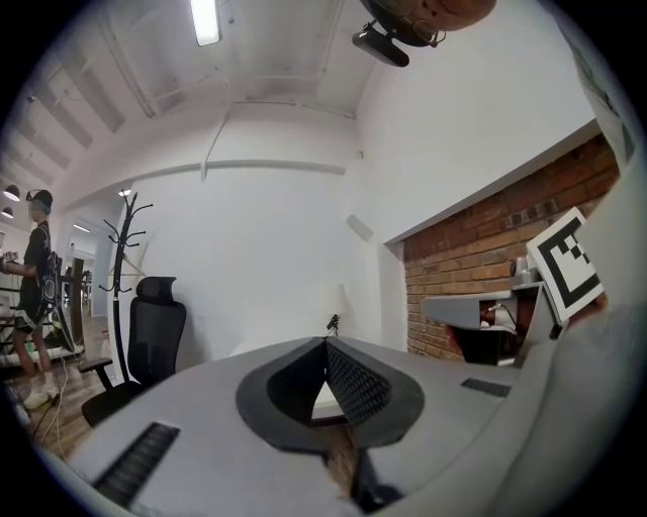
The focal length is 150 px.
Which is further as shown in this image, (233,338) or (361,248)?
(361,248)

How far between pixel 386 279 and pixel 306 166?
118.9 cm

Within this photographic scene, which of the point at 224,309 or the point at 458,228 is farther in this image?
the point at 224,309

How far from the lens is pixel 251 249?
41.68 inches

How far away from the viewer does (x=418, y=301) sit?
2.884 feet

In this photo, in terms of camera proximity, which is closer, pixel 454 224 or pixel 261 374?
pixel 261 374

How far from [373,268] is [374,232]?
262 millimetres

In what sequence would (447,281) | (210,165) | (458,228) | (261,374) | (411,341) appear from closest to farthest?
(261,374), (458,228), (447,281), (411,341), (210,165)

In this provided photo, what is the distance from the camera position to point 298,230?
1.156 meters

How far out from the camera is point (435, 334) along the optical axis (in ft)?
2.307

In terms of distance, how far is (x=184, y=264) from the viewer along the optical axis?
36.80 inches

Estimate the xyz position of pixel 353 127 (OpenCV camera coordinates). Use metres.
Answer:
(0.344, -1.568, 1.497)

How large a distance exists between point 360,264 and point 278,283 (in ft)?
2.084

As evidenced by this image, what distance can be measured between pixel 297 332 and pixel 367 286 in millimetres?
620

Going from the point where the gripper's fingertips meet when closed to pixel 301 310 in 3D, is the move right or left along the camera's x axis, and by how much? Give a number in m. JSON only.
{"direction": "left", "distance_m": 0.168}

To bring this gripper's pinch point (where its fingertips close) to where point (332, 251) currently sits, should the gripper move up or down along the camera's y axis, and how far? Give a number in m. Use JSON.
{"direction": "up", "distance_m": 0.096}

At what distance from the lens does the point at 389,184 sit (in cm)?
97.6

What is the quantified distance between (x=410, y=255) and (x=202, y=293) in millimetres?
1513

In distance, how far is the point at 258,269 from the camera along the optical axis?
3.404 feet

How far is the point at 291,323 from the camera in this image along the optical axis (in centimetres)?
99.1

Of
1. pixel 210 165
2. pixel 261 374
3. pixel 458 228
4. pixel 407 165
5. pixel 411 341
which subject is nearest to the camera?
pixel 261 374

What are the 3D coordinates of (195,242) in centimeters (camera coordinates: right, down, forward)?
(-101.2, -11.5, 98.7)

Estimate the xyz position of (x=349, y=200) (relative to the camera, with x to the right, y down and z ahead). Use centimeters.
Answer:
(19.6, -45.8, 117.2)

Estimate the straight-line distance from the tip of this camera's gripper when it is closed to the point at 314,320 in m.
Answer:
0.996

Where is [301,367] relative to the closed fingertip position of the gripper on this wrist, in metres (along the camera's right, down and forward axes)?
(-0.021, 0.011, -0.033)

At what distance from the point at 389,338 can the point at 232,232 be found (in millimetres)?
1382

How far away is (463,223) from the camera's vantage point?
592 millimetres
